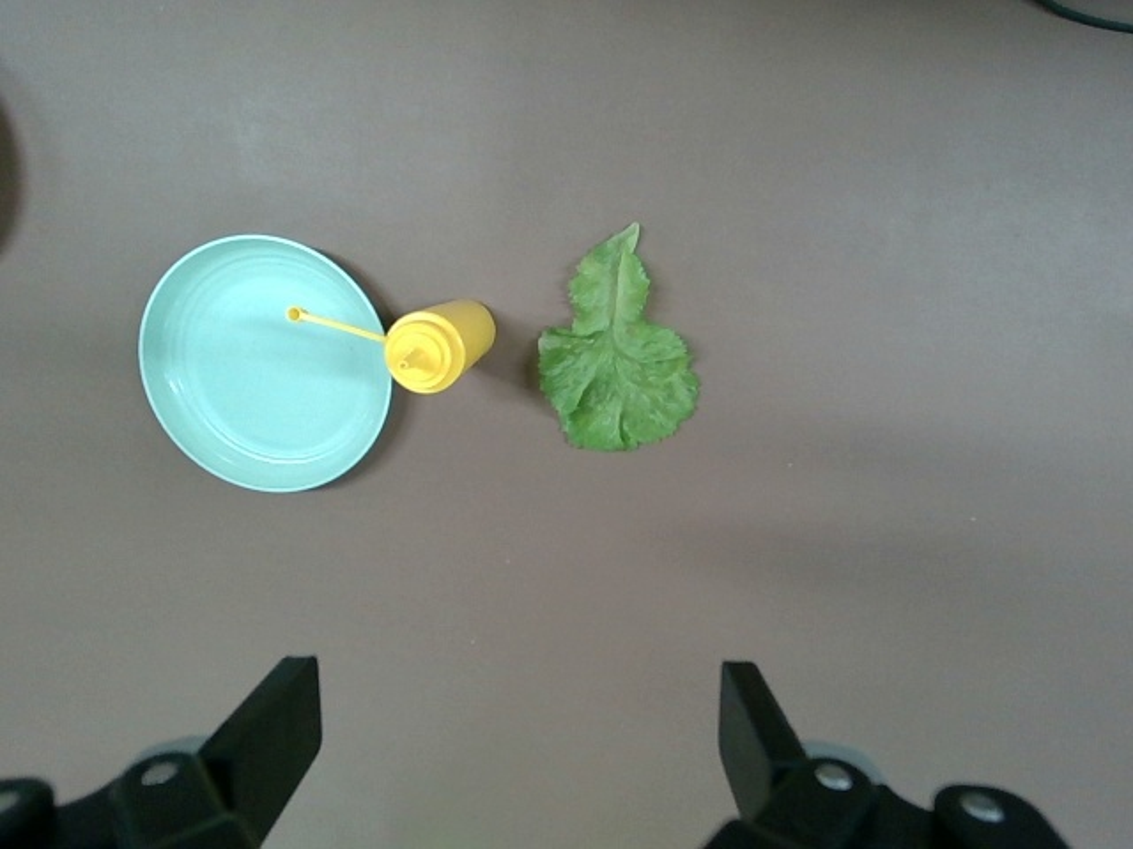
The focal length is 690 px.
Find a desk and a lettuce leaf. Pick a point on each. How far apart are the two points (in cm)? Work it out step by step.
Desk: pixel (850, 160), depth ≈ 48.8 cm
Lettuce leaf: pixel (615, 361), depth ≈ 52.3 cm
Offset in the image plane ≈ 21.9 cm
Depth offset = 52.3 - 48.8 = 3.5 cm
Total distance = √(offset in the image plane² + depth offset²) = √(21.9² + 3.5²) = 22.2 cm
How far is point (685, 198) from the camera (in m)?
0.501
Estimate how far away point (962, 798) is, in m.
0.098
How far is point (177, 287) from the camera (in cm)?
51.9
